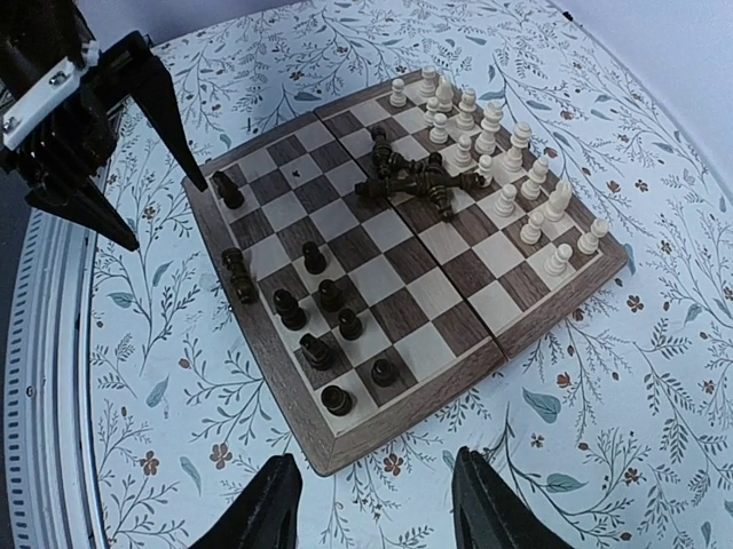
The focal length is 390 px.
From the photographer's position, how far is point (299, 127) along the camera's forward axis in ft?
1.14

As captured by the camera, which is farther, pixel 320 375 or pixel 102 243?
pixel 102 243

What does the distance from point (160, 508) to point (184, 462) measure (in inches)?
1.74

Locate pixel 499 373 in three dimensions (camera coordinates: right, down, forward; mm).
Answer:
(95, 73, 263)

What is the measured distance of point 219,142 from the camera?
38.6 centimetres

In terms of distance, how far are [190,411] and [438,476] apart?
18.5 centimetres

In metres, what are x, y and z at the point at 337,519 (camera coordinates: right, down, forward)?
(-0.021, 0.166, 0.224)

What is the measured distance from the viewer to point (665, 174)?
13.39 inches

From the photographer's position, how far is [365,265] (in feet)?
0.92

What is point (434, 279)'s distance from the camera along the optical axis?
0.27 m

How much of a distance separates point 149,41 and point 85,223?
0.60 metres

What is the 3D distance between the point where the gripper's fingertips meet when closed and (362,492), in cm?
16.9

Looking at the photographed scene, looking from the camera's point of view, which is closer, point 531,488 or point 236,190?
point 531,488

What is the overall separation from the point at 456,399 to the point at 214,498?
187mm

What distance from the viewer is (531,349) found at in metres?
0.27

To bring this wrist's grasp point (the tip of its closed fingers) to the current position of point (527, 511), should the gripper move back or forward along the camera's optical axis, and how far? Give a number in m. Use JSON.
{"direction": "back", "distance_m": 0.031}

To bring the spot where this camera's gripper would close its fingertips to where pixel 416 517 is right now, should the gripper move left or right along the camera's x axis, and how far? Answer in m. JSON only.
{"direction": "right", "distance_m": 0.031}

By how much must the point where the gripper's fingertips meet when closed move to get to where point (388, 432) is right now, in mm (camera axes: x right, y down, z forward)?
(11, 47, 134)

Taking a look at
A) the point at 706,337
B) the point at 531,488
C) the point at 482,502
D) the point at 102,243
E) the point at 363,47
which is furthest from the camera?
the point at 363,47

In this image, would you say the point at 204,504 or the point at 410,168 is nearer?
the point at 204,504

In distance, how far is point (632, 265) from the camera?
29.4 cm

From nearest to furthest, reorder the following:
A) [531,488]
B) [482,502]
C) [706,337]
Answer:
[482,502]
[531,488]
[706,337]

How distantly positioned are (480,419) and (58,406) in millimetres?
357

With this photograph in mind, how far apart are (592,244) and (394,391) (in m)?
0.18

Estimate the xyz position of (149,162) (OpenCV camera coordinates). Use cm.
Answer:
(-24.7, -12.3, 38.2)

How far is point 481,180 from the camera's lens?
29.4 centimetres

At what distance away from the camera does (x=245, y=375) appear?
0.27m
